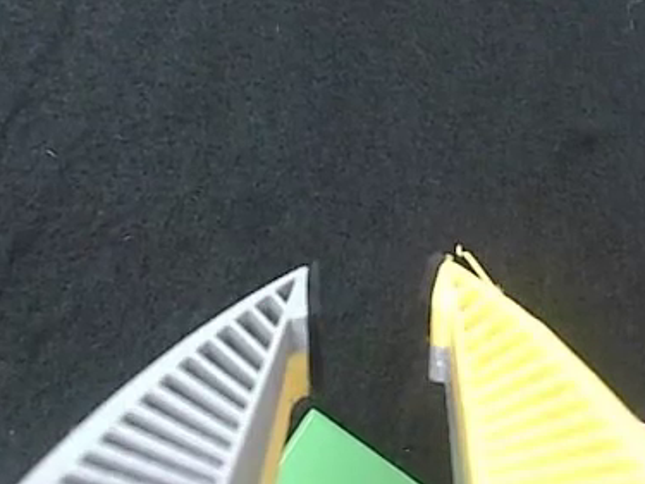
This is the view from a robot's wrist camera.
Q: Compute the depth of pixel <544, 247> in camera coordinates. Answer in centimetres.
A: Around 22.6 cm
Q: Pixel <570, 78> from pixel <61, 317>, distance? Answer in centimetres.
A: Around 17.0 cm
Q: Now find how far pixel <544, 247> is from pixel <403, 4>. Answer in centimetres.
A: Around 9.0 cm
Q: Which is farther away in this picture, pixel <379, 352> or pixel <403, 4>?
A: Pixel <403, 4>
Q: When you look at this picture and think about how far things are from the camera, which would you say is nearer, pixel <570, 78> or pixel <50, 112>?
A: Pixel <50, 112>
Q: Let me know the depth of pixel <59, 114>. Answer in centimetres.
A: Around 21.2 cm
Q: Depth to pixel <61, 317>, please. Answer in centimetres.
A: Around 19.4 cm
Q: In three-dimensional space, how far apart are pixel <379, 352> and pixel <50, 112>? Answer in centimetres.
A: Around 10.8 cm
